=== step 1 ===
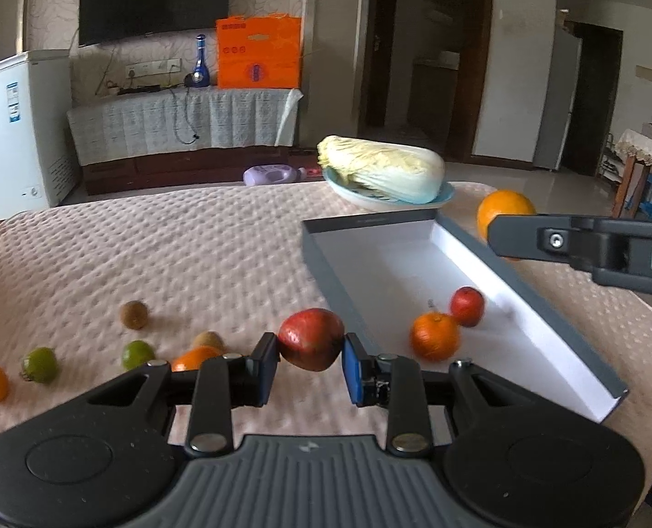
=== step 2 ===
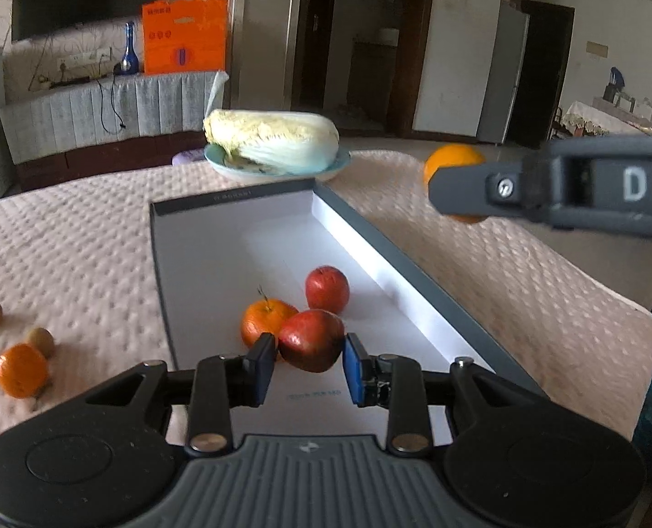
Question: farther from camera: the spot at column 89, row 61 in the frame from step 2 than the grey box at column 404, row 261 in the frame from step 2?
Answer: yes

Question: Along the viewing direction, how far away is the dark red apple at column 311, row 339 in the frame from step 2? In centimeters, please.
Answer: around 13.8 centimetres

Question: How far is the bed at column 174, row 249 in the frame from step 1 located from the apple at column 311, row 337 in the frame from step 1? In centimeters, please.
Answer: around 27.8 centimetres

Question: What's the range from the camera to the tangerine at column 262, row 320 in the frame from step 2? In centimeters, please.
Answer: around 19.7 centimetres

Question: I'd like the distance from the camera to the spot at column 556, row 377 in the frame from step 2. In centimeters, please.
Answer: around 21.1 centimetres

